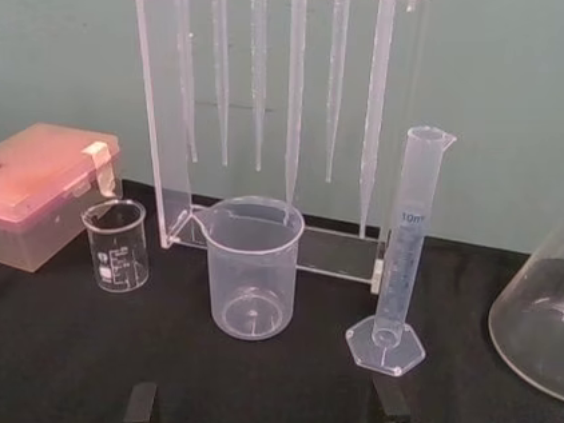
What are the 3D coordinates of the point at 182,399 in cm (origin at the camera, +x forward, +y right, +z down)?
(27.0, -5.2, 9.8)

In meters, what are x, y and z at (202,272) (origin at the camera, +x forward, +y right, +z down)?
(0.357, -0.055, 0.042)

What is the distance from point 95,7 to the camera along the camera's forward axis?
66.6 cm

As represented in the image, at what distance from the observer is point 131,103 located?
2.389 feet

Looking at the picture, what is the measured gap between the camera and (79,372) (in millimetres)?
280

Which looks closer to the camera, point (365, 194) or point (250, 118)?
point (365, 194)

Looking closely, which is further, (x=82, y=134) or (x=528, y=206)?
(x=528, y=206)

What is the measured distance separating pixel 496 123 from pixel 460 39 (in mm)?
102

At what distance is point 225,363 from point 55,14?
23.58 inches

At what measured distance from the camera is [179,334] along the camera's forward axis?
0.308m

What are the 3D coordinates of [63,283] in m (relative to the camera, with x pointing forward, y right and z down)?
(0.341, -0.147, 0.049)

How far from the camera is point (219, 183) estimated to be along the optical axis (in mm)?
759

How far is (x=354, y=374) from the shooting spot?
0.950 feet

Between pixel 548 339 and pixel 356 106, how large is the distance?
352 mm

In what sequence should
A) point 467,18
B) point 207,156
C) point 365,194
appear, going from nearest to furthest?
point 365,194, point 467,18, point 207,156

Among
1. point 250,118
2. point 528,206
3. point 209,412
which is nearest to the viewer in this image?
point 209,412

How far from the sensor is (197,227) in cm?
39.5

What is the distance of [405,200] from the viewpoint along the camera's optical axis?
0.254 meters

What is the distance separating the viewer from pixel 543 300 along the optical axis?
0.305m

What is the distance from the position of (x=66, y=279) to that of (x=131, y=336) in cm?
7.5

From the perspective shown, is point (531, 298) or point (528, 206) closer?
point (531, 298)

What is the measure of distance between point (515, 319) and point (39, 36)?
0.695 m

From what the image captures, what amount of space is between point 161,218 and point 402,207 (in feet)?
0.588
